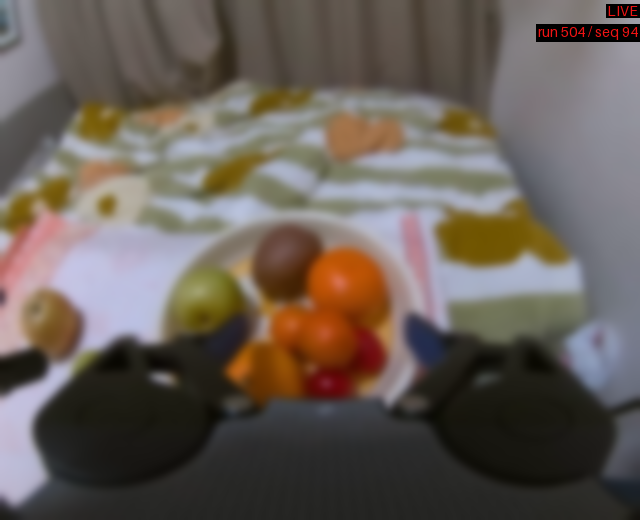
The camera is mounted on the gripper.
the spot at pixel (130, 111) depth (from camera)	117.8 cm
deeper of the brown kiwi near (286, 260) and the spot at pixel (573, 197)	The spot at pixel (573, 197)
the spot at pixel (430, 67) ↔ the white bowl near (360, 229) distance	118.6 cm
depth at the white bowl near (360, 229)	24.8 cm
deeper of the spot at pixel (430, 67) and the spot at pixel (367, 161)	The spot at pixel (430, 67)
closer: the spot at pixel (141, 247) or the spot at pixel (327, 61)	The spot at pixel (141, 247)
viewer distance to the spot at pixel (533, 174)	73.5 cm
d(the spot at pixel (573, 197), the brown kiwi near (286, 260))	72.9 cm
